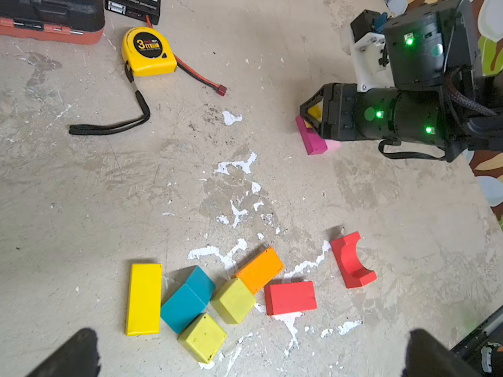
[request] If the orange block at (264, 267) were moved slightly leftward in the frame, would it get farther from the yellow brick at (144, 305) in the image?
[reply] no
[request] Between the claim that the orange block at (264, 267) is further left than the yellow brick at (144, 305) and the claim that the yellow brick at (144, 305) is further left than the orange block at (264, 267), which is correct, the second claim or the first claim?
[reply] the second claim
